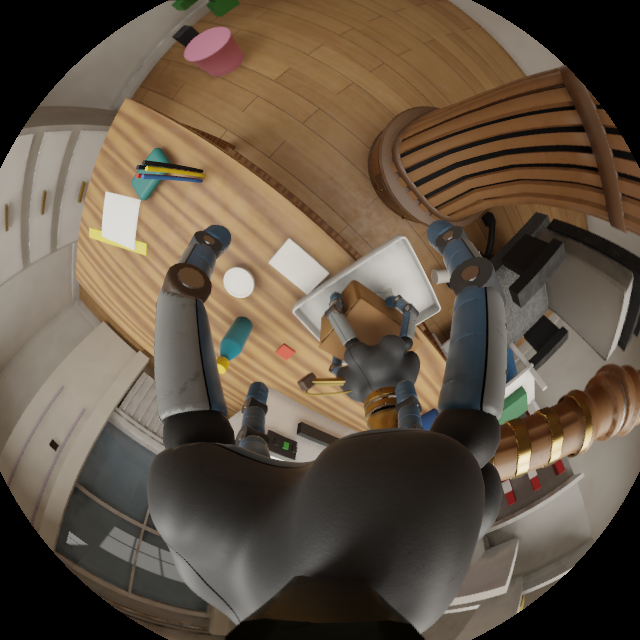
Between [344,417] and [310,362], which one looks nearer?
[310,362]

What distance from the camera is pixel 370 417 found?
0.224 m

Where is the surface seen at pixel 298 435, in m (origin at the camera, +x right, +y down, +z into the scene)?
(-0.066, 0.354, 0.585)

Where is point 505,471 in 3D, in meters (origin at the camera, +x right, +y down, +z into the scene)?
(0.168, 0.137, 0.104)

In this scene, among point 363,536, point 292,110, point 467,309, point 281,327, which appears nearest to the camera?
point 363,536

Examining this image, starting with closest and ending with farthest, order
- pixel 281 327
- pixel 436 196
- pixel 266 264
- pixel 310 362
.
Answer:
pixel 266 264, pixel 281 327, pixel 310 362, pixel 436 196

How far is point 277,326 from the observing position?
518 mm

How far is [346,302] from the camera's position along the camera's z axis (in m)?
0.361

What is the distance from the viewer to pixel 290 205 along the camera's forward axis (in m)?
0.367

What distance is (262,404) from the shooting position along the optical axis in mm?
190

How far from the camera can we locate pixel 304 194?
3.217ft

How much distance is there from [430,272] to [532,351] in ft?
5.051

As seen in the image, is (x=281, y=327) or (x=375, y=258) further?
(x=281, y=327)

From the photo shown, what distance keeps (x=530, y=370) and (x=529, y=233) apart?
627 mm

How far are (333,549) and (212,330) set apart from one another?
595mm

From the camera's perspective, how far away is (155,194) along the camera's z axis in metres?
0.334

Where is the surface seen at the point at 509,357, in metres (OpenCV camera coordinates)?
(1.172, 0.232, 0.937)

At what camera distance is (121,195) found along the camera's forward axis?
316mm

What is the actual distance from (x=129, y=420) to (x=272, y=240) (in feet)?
6.581

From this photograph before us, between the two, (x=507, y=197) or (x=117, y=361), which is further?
(x=117, y=361)

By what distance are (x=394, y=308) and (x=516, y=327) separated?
914 millimetres

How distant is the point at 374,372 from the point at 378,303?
0.488ft

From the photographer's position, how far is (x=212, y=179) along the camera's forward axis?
0.331 metres
